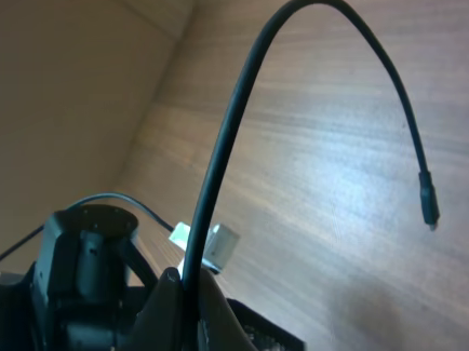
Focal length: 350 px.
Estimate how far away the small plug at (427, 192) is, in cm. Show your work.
Real span ≈ 5.8 cm
Edge pixels: (424, 172), (434, 230)
Apparent span = √((434 − 424)² + (230 − 172)²) = 59 px
Depth = focal length × real span ÷ apparent span = 350 × 5.8 ÷ 59 = 34.4 cm
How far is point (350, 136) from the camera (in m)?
0.448
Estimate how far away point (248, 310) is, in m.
0.273
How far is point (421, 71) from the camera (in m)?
0.406
